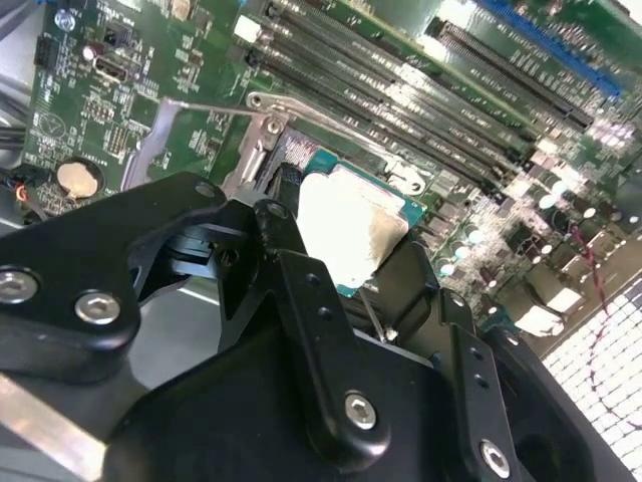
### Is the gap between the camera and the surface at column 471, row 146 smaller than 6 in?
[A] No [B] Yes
A

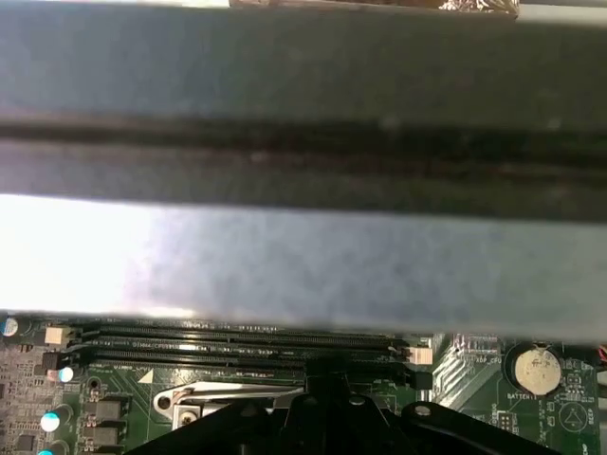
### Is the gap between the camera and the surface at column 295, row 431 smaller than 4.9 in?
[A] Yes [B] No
A

